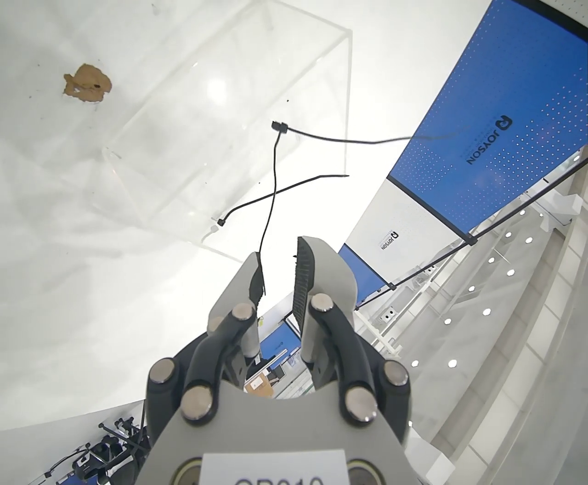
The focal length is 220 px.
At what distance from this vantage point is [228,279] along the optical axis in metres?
0.287

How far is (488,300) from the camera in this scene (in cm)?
420.5

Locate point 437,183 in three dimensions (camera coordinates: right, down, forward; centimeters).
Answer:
(119.9, -38.5, 189.9)

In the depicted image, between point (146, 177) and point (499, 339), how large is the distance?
5.619m

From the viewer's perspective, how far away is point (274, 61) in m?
0.128

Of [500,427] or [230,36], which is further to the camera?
[500,427]

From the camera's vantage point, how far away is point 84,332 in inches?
6.45

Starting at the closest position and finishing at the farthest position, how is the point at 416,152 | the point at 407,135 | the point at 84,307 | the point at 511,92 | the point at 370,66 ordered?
the point at 84,307 < the point at 370,66 < the point at 407,135 < the point at 511,92 < the point at 416,152

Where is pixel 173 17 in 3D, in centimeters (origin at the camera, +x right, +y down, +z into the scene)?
(-4.8, -8.3, 8.3)

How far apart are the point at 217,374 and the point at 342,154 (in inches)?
10.01

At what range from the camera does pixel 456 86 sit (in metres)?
1.272

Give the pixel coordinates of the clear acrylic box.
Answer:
(184, 138)

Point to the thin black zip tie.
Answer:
(275, 160)

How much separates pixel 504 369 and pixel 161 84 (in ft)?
17.362

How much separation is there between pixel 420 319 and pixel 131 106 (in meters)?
5.576

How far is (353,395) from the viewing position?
54mm

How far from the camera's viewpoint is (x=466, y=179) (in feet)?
5.501

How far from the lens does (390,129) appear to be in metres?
0.305
